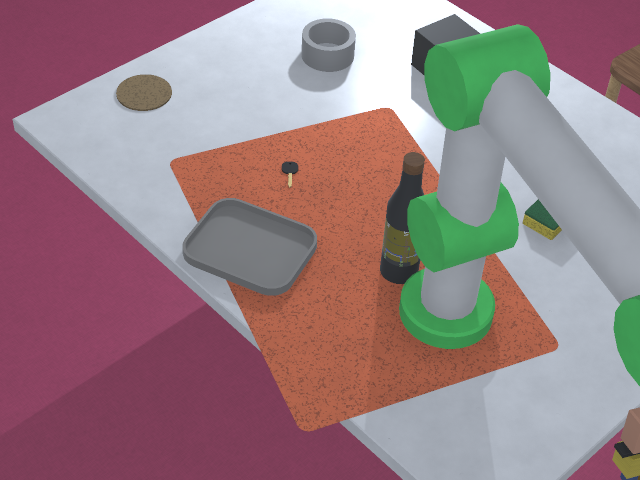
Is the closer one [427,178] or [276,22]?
[427,178]

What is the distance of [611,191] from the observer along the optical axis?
4.237ft

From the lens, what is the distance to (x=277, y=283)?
5.854ft

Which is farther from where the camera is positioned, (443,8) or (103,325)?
(103,325)

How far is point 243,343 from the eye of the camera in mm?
2603

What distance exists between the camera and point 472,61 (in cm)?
138.6

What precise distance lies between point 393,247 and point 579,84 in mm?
628

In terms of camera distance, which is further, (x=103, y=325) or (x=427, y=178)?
(x=103, y=325)

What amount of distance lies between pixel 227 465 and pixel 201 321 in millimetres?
385

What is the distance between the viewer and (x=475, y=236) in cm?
157.2

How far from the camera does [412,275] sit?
69.60 inches

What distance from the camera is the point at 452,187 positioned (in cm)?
153.3

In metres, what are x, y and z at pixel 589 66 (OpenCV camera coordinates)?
(0.770, -0.496, 3.355)

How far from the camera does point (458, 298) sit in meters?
1.674

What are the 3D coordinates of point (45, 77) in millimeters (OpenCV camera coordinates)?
(-752, -445, 3216)

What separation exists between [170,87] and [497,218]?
762 millimetres

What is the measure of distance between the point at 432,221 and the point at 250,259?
361 millimetres
